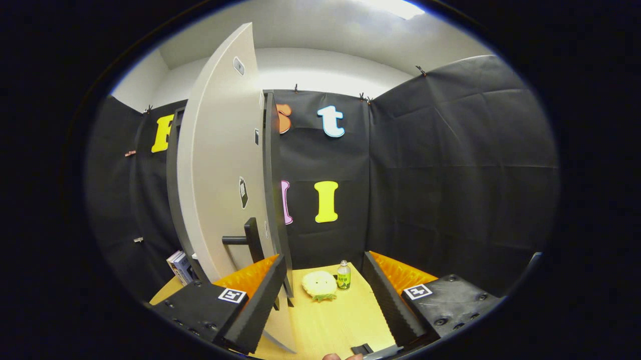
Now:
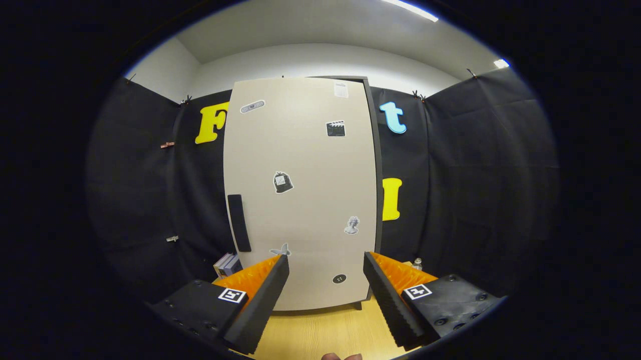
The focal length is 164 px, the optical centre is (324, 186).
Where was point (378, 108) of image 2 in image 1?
[316, 113]
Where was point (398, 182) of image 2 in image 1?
[334, 184]
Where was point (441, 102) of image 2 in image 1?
[386, 103]
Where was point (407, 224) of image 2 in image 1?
[347, 225]
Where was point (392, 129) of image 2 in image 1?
[328, 133]
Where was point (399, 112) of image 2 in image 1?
[339, 115]
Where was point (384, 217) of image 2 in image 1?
[320, 219]
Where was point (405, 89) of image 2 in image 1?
[352, 91]
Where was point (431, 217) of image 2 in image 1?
[372, 219]
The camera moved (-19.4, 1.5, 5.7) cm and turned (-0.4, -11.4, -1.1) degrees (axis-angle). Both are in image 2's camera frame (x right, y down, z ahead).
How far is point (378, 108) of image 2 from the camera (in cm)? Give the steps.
Same point in image 1: (316, 113)
Lens distortion: too large to triangulate
Estimated depth ≈ 90.4 cm
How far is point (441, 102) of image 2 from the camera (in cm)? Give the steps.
Same point in image 1: (386, 103)
Lens distortion: too large to triangulate
Estimated depth ≈ 74.8 cm
